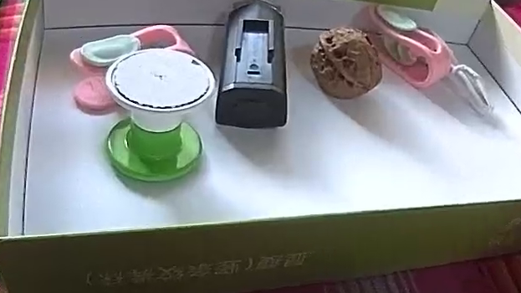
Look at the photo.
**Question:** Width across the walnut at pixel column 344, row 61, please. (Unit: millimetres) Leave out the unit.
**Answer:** 28

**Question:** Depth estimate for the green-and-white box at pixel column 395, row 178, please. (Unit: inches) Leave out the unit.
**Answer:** 7.8

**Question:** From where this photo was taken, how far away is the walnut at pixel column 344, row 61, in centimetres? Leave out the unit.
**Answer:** 20.5

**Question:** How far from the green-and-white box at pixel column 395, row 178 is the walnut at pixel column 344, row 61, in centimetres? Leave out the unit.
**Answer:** 5.3

